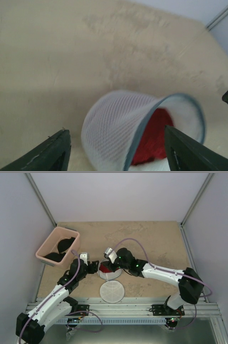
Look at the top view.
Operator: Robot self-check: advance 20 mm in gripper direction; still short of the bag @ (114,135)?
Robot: Yes
